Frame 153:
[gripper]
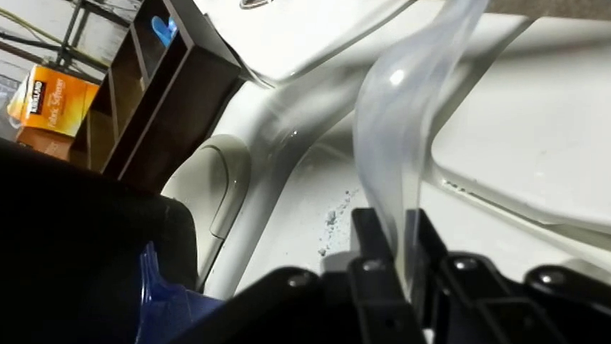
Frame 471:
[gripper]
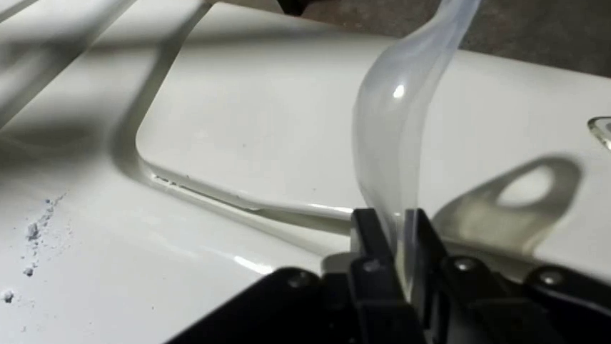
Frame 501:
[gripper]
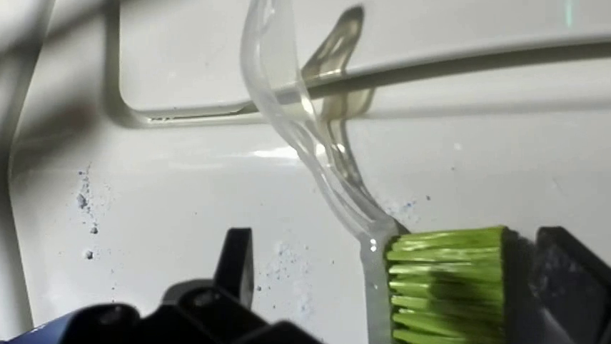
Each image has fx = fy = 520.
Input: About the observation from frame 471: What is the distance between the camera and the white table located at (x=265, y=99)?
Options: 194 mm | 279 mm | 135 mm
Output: 279 mm
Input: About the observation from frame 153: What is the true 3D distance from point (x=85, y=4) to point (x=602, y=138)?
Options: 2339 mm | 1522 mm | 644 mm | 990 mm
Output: 2339 mm
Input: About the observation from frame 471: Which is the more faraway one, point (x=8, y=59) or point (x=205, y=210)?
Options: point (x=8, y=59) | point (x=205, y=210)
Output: point (x=8, y=59)
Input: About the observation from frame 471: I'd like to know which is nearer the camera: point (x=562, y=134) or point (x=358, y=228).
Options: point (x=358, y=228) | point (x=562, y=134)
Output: point (x=358, y=228)
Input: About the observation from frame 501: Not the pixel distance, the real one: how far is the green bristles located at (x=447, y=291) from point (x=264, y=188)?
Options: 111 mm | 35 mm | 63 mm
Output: 111 mm
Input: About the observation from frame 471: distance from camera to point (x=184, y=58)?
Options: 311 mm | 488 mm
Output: 311 mm
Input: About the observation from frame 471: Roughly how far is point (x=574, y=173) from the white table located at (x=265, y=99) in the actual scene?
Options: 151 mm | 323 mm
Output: 151 mm
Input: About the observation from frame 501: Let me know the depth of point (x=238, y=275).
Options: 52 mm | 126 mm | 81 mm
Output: 126 mm
